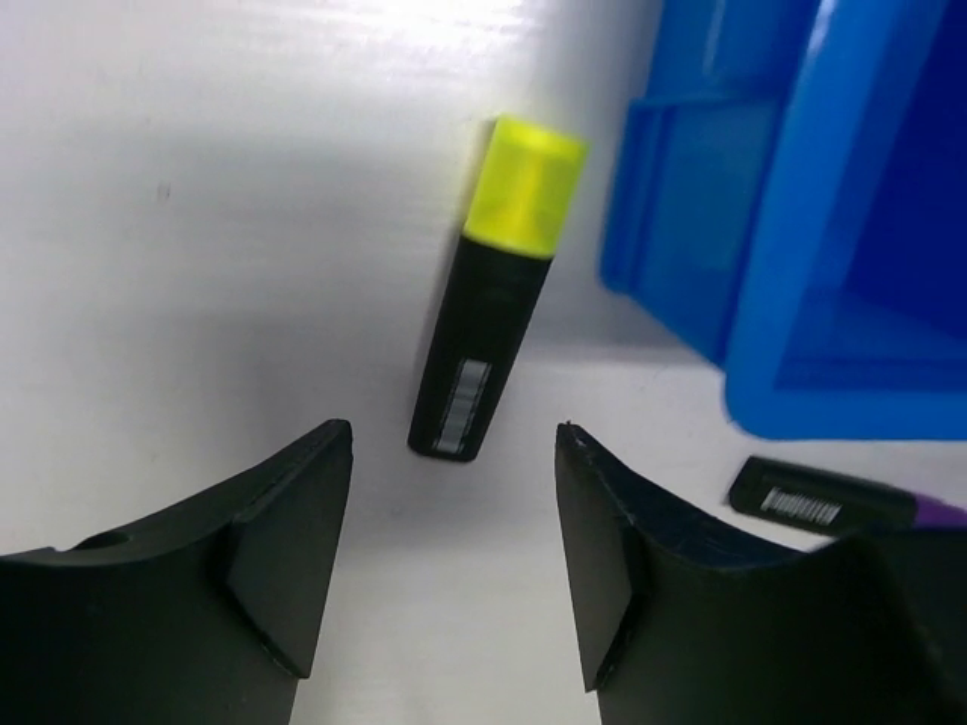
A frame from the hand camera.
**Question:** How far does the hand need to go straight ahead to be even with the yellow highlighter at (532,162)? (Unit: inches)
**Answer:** Around 2.3 in.

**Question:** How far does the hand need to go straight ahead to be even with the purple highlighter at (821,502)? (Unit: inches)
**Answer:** Around 0.9 in.

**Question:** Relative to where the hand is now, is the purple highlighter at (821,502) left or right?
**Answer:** Right.

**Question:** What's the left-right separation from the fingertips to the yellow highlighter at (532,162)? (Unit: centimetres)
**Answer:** Right: 2.1 cm.

